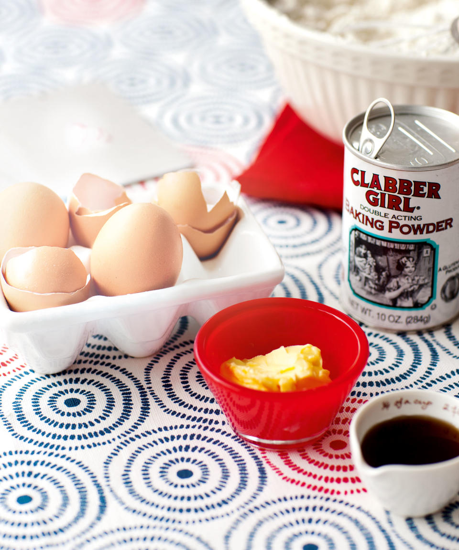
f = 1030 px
1. How far does the camera sit from the bowl rim located at (293,303)? Report lengths in cm. Roughly is fine. Digits only.
52
2. Let me know the depth of the empty eggshell half located at (198,210). Report lengths in cm. Roughly is fine. Digits only.
55
3. How do the red cloth napkin and the surface at (422,452) compare, which is closer to the camera?
surface at (422,452)
4. Looking at this photo, what's the depth of the brown egg located at (136,250)? Report lengths in cm. Roughly is fine. Digits only.
50
5. camera to the surface at (221,200) distance pls
Report lengths in cm. Roughly is fine. Digits only.
56
6. What's the depth to the yellow butter? Report lengths in cm. Roughly is fine. Digits only.
48
